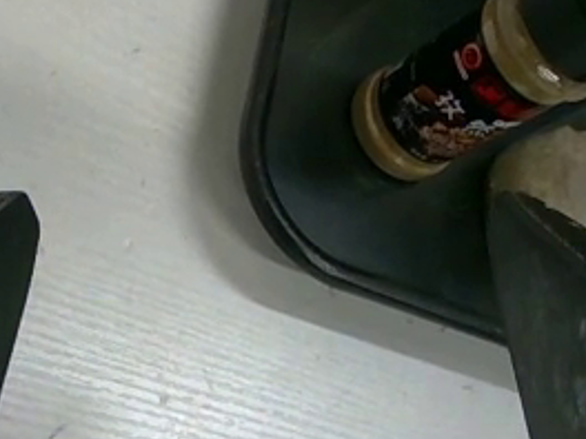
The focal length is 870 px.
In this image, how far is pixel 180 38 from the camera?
0.27 m

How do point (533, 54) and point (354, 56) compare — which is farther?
point (354, 56)

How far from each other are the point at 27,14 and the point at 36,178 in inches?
1.95

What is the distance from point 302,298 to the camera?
26.3cm

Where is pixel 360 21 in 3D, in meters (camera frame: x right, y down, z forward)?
(0.025, -0.073, 0.311)

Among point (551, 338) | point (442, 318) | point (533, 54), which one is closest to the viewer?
point (551, 338)

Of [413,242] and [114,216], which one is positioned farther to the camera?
[413,242]

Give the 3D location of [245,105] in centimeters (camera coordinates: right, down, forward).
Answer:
(-1.4, -3.3, 24.8)

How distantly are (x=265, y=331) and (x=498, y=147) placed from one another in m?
0.13

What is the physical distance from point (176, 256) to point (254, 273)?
2.5 centimetres

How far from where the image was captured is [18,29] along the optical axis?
23.9 cm

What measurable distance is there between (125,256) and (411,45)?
5.69 inches

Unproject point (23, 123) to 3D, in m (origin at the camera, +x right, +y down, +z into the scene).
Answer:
(-0.073, -0.026, 0.232)

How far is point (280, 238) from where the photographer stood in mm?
239

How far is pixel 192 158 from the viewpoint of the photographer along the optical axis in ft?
0.84

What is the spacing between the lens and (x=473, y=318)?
270mm

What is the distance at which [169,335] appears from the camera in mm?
237

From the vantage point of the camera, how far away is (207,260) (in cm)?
25.0

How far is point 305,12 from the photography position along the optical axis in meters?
0.30

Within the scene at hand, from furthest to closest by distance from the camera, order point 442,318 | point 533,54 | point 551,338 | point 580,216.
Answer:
1. point 580,216
2. point 442,318
3. point 533,54
4. point 551,338

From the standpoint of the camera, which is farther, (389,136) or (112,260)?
(389,136)

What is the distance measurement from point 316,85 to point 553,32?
0.09 meters
